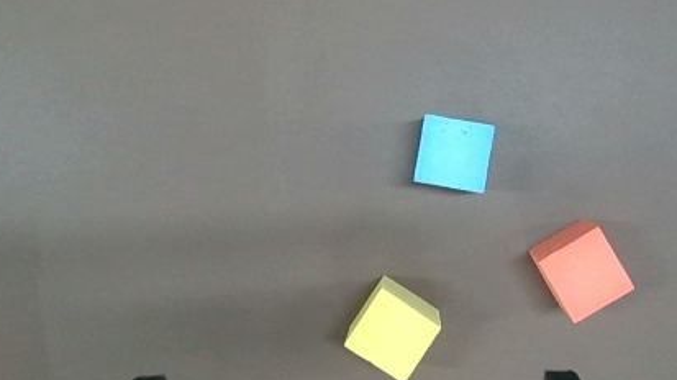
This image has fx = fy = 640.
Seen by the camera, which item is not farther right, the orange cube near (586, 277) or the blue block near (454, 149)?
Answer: The blue block
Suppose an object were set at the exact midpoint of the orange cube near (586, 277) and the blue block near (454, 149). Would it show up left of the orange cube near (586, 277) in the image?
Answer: Yes
